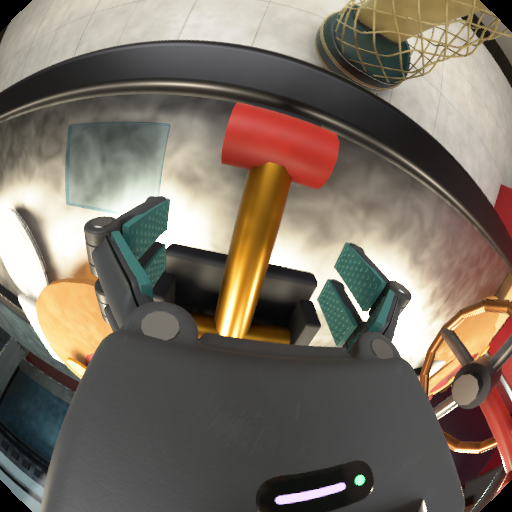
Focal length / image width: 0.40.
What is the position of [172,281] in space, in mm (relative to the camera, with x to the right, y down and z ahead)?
(-69, 21, 158)

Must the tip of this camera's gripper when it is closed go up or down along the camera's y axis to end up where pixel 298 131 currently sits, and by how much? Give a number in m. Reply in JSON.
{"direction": "up", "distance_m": 0.075}

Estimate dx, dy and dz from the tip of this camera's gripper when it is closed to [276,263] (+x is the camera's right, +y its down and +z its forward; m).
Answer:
(0.031, 0.011, 0.164)

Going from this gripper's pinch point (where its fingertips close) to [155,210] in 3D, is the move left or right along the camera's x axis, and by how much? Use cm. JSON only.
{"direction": "left", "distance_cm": 4.8}

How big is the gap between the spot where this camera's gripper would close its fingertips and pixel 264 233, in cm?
1.7

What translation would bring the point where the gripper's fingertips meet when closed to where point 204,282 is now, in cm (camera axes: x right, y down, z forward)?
(-4.3, 2.3, 4.3)

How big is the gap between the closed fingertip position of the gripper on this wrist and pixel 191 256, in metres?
0.061

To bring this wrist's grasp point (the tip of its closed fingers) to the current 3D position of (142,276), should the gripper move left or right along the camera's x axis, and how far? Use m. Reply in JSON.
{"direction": "left", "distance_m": 0.028}

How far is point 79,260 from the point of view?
0.280 metres

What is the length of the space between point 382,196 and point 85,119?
443 millimetres

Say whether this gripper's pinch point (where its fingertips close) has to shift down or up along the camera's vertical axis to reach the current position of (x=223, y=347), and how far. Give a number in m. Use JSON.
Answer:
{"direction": "down", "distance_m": 0.020}

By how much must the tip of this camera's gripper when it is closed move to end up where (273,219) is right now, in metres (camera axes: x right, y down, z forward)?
(0.013, -0.024, 0.003)

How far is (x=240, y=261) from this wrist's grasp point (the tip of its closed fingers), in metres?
0.014

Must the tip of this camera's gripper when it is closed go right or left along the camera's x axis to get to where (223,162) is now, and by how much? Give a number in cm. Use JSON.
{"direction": "left", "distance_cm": 2.0}

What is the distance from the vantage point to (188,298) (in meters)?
0.181

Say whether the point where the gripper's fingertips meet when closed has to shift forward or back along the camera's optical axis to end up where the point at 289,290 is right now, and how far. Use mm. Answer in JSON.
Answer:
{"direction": "forward", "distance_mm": 50}

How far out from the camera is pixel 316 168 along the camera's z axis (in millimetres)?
116

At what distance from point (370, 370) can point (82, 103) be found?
38.8 centimetres

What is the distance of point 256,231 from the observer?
132 mm

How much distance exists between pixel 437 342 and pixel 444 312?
1.157 feet
